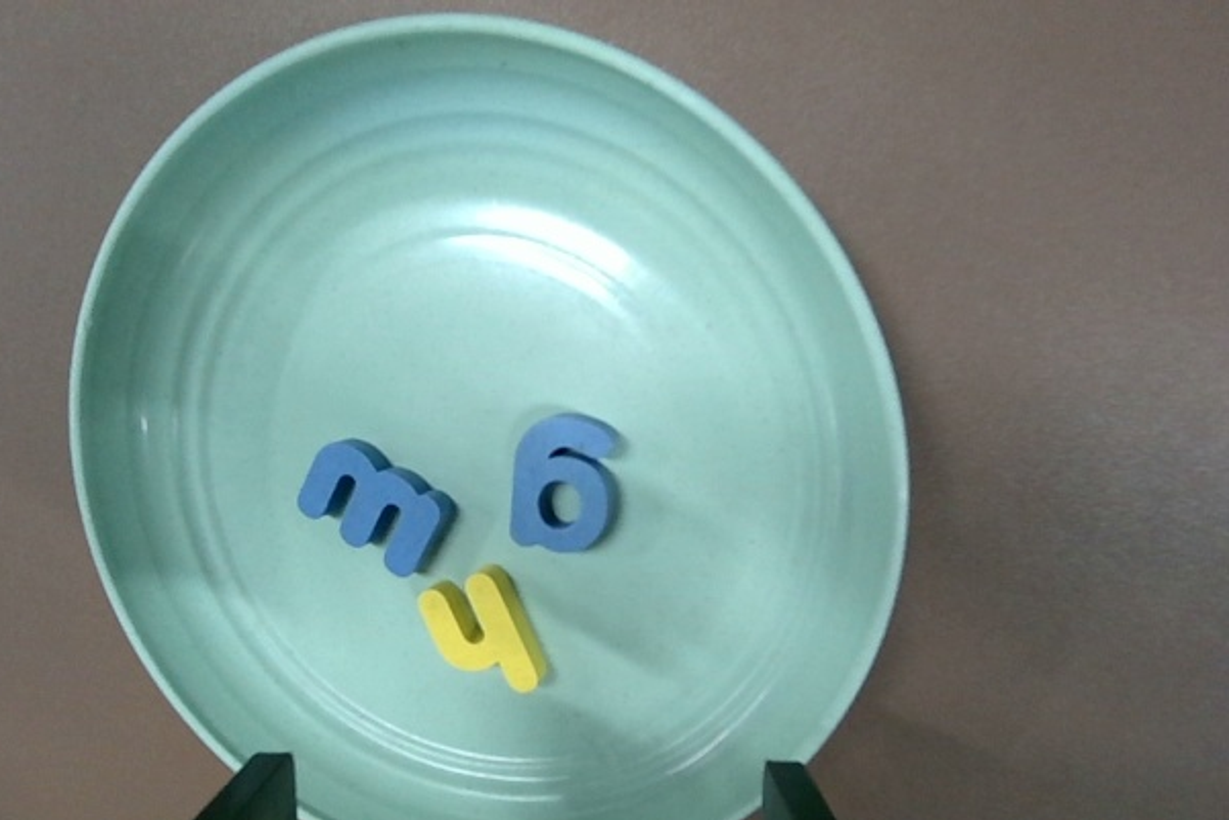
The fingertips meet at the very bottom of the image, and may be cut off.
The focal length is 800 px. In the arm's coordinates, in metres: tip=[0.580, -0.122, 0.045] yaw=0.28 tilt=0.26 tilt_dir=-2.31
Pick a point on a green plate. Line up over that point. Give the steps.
Green plate: at (436, 234)
Where the gripper would land: (579, 698)
Error right in the image ≈ -0.032 m
Error up in the image ≈ 0.117 m
Image right, in the arm's axes = (cos(yaw), sin(yaw)) = (cos(0.28), sin(0.28)) = (0.961, 0.276)
Image up, in the arm's axes = (-sin(yaw), cos(yaw)) = (-0.276, 0.961)
Move = error right · image right + error up · image up = -0.032 · (0.961, 0.276) + 0.117 · (-0.276, 0.961) = (-0.063, 0.104) m
Target = tip + move = (0.580, -0.122) + (-0.063, 0.104) = (0.517, -0.018) m
Length of the move = √((-0.063)² + 0.104²) = 0.122 m
Already lined up (within 0.02 m)? 0.122 ≥ 0.02, so no
